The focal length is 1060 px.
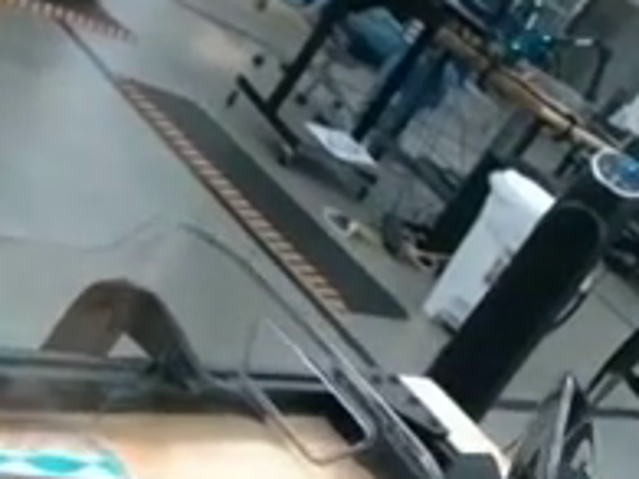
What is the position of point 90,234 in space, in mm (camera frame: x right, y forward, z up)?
(-613, 2954, 8)

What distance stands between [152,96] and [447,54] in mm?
1275

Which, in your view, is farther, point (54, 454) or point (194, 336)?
point (194, 336)

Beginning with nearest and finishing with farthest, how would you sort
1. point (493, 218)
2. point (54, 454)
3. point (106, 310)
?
point (54, 454) → point (106, 310) → point (493, 218)

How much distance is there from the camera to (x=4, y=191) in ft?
9.366

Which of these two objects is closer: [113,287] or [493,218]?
[113,287]

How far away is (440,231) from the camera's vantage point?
442.7cm

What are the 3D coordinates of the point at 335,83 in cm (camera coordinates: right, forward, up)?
(8.8, 499.5, 71.2)

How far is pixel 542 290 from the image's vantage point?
1.878m

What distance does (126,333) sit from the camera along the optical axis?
53.7 centimetres

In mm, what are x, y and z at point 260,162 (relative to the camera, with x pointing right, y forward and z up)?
(-226, 4346, 303)

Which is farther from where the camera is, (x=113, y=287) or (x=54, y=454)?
(x=113, y=287)

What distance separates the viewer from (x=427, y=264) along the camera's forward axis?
14.345ft

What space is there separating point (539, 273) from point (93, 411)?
4.833 ft

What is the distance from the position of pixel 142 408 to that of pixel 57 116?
3.161 meters

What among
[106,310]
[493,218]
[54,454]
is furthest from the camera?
[493,218]

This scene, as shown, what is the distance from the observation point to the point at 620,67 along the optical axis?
201.08 inches

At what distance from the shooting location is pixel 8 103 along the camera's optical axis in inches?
133.18

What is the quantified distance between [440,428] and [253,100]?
4365mm

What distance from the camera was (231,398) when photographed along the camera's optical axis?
0.567m

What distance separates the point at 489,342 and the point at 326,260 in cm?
190.0

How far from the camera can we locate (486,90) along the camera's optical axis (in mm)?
4714

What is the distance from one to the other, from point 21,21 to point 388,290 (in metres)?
1.724
